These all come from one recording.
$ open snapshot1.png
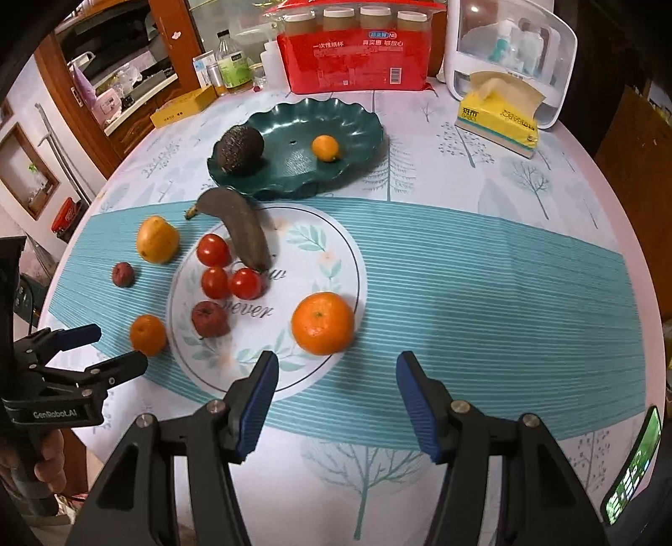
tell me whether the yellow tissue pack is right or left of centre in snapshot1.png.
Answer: Right
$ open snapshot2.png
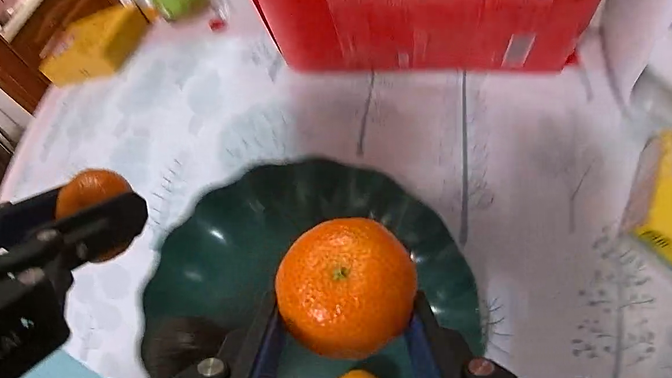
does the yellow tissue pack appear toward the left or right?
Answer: Left
